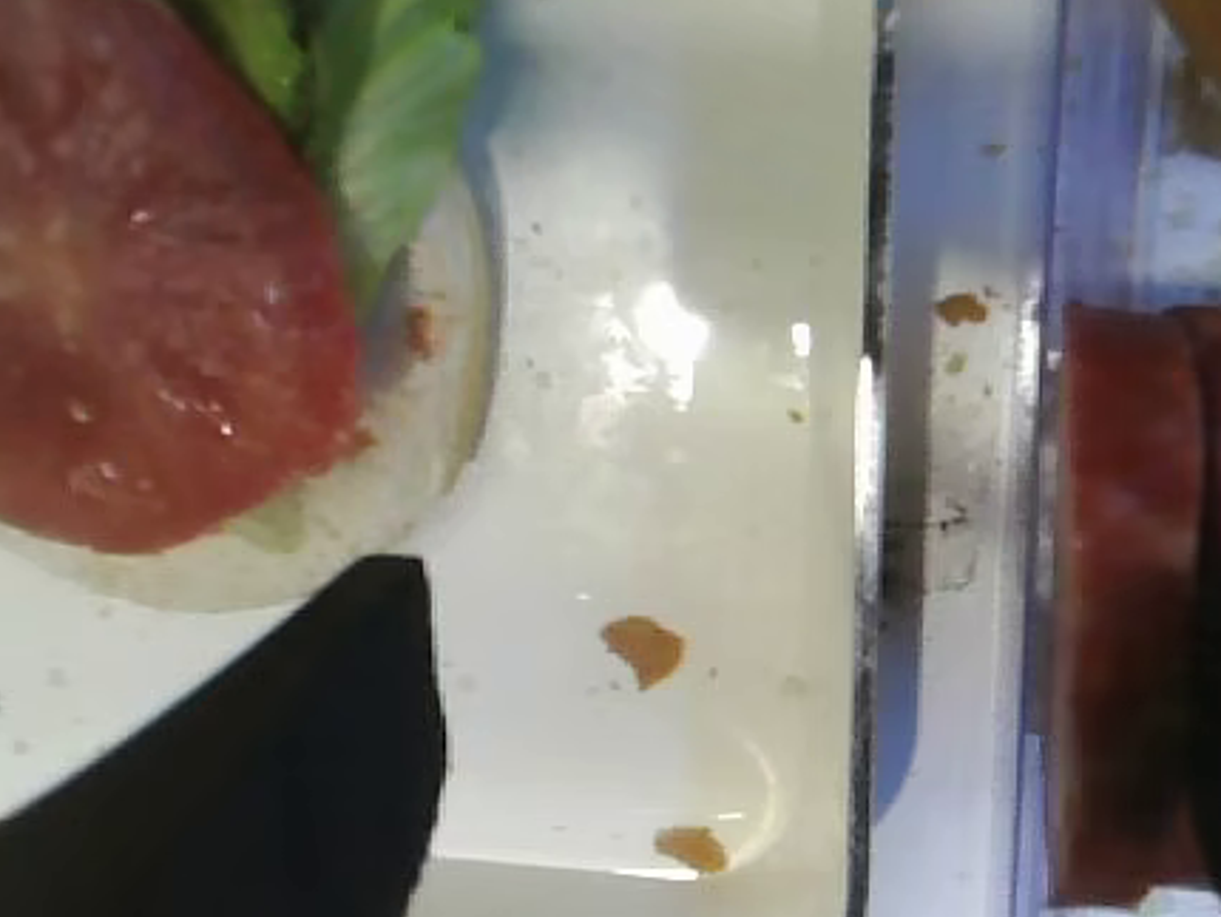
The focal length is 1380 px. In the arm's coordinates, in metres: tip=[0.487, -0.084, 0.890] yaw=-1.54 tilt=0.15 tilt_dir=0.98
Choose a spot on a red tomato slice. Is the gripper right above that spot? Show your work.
Red tomato slice: at (132, 333)
Spot straight below the gripper: (862, 438)
Gap right in the image ≈ -0.083 m
Gap up in the image ≈ 0.014 m
Image right, in the arm's axes = (cos(yaw), sin(yaw)) = (cos(-1.54), sin(-1.54)) = (0.031, -1.000)
Image up, in the arm's axes = (-sin(yaw), cos(yaw)) = (1.000, 0.031)
Move = gap right · image right + gap up · image up = -0.083 · (0.031, -1.000) + 0.014 · (1.000, 0.031) = (0.011, 0.083) m
Target = tip + move = (0.487, -0.084) + (0.011, 0.083) = (0.498, -0.001) m
Distance to move = √(0.011² + 0.083²) = 0.084 m
Lined up (within 0.02 m)? 0.084 ≥ 0.02, so no
